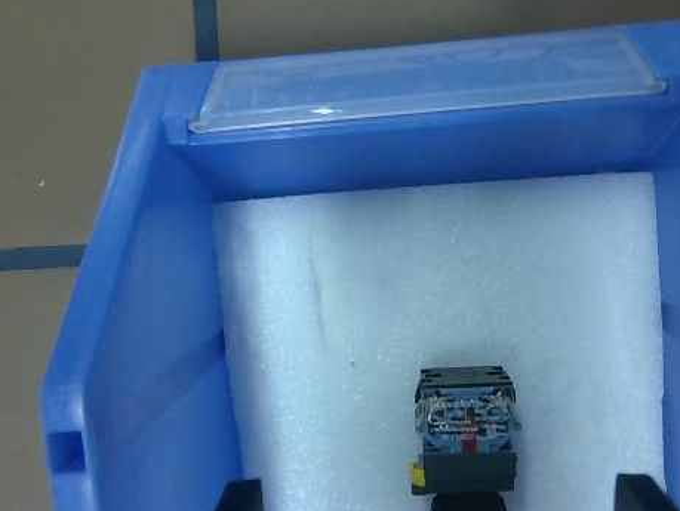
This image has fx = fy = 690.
| the spot at pixel (20, 80) z distance from camera | 30.2 centimetres |
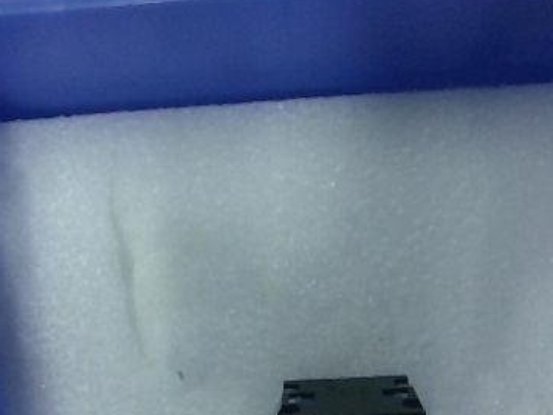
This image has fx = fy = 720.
| the spot at pixel (265, 143) z distance from camera | 18.3 centimetres |
